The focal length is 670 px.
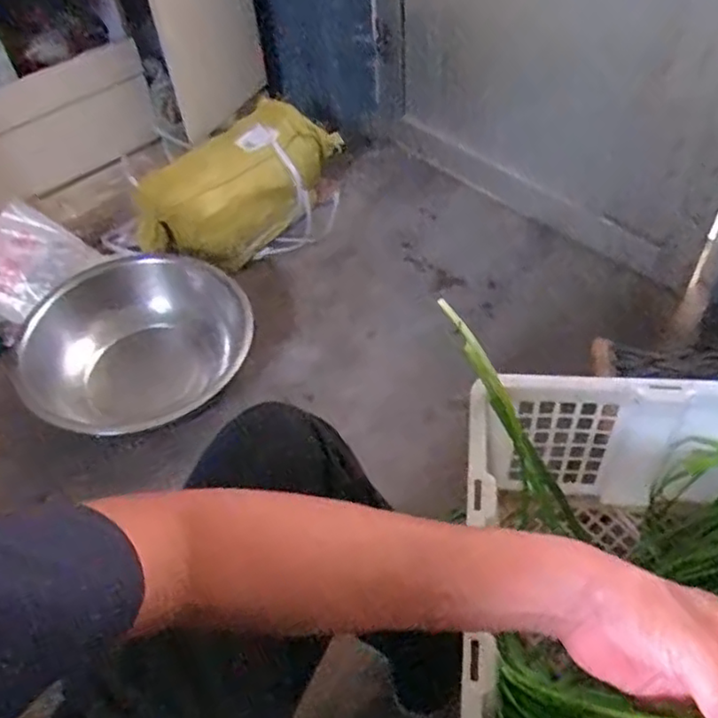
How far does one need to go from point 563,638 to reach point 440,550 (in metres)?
0.085

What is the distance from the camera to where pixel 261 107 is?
1229 millimetres

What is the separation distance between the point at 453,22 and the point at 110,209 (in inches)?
27.74

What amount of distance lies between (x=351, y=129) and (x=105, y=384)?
2.563 ft

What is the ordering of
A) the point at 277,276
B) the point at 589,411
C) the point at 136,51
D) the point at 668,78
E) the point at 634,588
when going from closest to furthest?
the point at 634,588, the point at 589,411, the point at 668,78, the point at 136,51, the point at 277,276

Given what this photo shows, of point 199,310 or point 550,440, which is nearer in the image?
point 550,440

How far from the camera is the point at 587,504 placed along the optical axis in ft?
2.144

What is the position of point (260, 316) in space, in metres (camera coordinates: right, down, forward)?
(-0.182, -0.079, 1.240)

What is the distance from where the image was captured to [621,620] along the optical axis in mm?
358

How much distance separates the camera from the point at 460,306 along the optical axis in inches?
48.53

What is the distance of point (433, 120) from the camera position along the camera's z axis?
4.398ft

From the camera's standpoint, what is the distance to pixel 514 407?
0.571m

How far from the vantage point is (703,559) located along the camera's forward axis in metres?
0.564

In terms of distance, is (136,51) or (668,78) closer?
(668,78)

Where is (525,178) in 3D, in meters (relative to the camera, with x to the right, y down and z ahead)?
(0.321, -0.349, 1.299)

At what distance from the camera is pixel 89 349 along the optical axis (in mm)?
1073

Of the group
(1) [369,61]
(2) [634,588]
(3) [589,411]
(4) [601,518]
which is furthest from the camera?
(1) [369,61]

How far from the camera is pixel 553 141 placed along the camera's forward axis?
4.026 ft

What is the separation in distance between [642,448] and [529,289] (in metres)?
0.713

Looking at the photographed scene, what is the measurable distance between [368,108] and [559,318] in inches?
25.43

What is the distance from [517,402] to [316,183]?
915 mm

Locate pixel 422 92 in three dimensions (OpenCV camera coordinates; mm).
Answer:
(123, -517, 1305)

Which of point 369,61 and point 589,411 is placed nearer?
point 589,411
